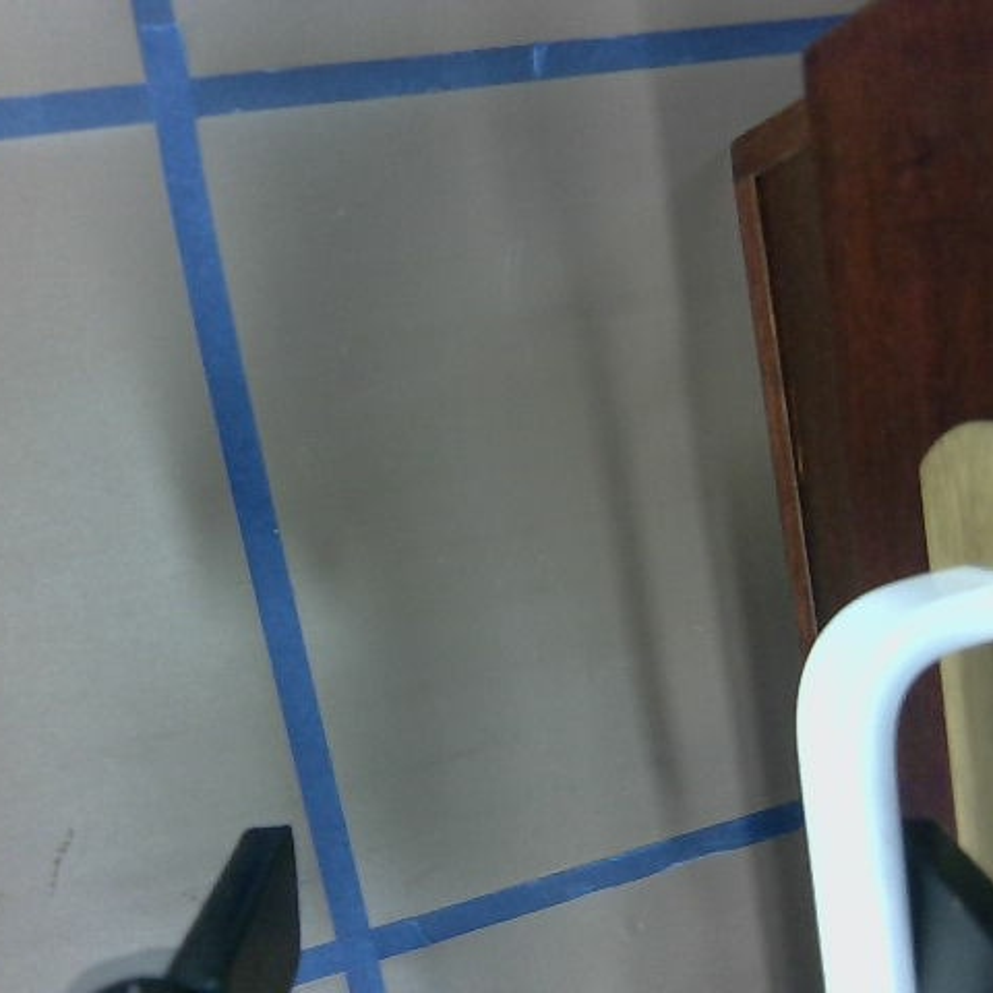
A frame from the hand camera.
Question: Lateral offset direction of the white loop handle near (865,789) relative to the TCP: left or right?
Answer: right

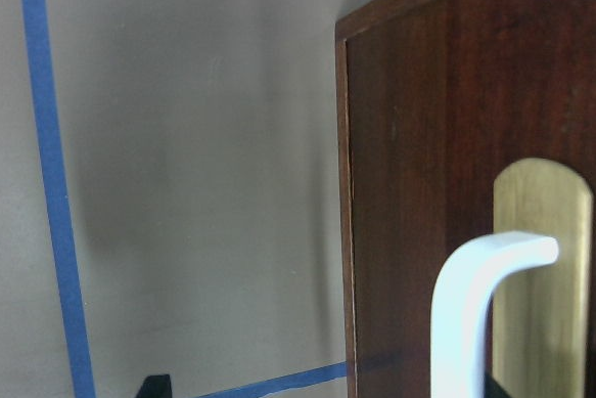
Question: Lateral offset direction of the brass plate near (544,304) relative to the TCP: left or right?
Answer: right

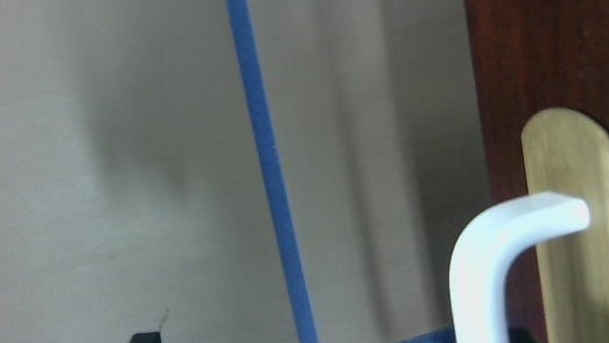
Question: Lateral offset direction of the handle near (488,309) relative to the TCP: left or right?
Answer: right

